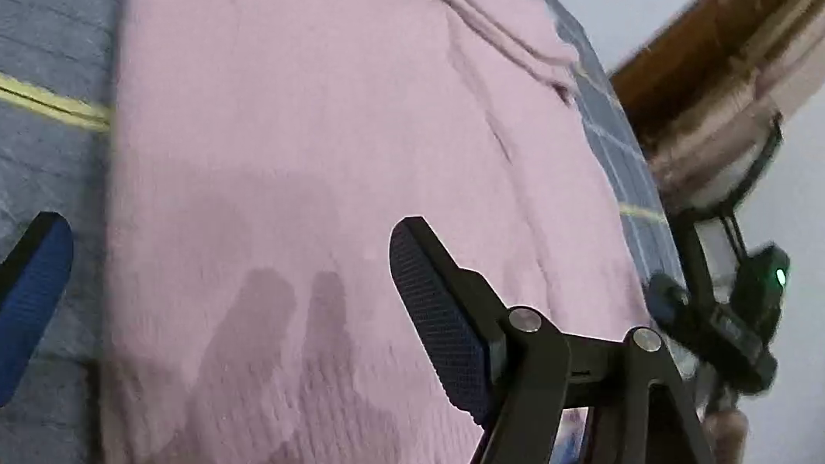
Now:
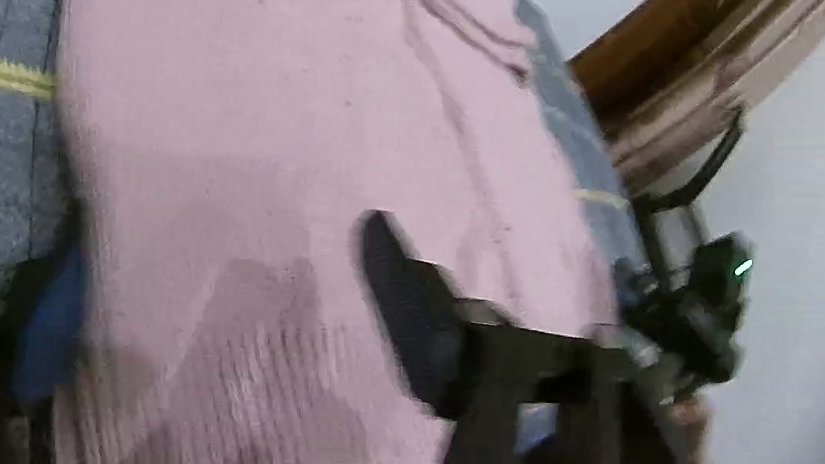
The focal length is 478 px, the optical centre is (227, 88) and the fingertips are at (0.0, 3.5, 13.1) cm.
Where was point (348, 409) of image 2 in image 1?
[384, 418]
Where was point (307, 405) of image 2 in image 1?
[343, 415]
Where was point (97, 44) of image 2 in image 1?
[149, 74]
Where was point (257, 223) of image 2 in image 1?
[301, 243]
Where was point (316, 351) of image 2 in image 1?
[349, 360]
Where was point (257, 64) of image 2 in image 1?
[307, 91]
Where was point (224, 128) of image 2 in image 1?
[276, 156]
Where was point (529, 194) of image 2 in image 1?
[570, 212]
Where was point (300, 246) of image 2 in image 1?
[340, 261]
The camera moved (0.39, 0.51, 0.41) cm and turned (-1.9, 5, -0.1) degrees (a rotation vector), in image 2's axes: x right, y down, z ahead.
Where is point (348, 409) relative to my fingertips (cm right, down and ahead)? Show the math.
Same point in image 1: (384, 418)
Lens distortion: too large to triangulate
Depth by eye ≈ 11.7 cm
Right of the camera ≈ 3.7 cm
Down from the camera ≈ 9.7 cm
From the fingertips = (right, down, depth) - fingertips = (3.7, 9.7, 11.7) - (0.0, 3.5, 13.1) = (3.7, 6.2, -1.4) cm
Between the fingers? no
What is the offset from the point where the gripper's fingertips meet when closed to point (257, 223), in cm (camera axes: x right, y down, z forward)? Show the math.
Same point in image 1: (301, 243)
Lens distortion: small
Without the rotation = (301, 243) rotated by (1.9, -5, 0.1) degrees = (258, 224)
Disparity in x = 258 - 257 = 1 px, too small to triangulate
Depth by eye ≈ 14.6 cm
Right of the camera ≈ 0.9 cm
Down from the camera ≈ 4.3 cm
From the fingertips = (right, down, depth) - fingertips = (0.9, 4.3, 14.6) - (0.0, 3.5, 13.1) = (0.9, 0.8, 1.5) cm
Between the fingers? maybe
